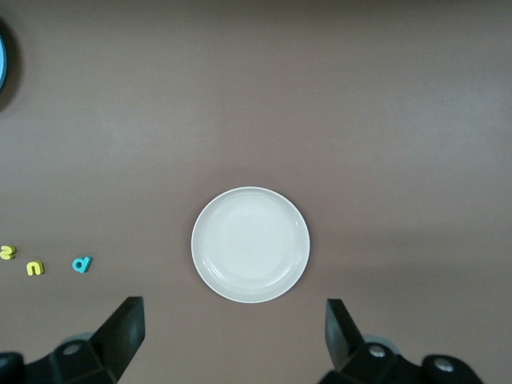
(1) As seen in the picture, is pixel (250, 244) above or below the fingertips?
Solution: above
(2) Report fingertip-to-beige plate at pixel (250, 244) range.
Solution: about 370 millimetres
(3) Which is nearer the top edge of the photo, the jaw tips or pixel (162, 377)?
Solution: the jaw tips
